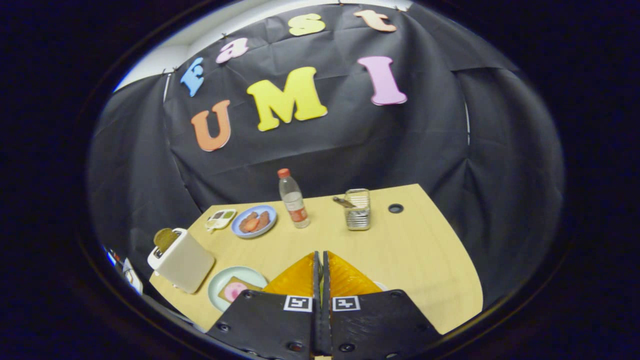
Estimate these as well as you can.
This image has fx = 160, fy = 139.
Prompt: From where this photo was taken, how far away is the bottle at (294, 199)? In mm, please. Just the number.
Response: 489

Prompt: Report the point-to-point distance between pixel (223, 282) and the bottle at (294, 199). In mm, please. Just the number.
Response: 385

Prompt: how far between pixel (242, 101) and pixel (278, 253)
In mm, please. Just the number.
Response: 841

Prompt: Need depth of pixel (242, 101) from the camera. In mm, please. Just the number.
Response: 672

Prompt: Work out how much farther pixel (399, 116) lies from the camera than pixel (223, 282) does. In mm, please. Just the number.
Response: 343

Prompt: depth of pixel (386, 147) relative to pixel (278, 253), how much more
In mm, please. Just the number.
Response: 298

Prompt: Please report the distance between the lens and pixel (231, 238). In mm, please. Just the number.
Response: 536

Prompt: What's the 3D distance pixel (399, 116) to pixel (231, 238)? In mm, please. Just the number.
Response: 969

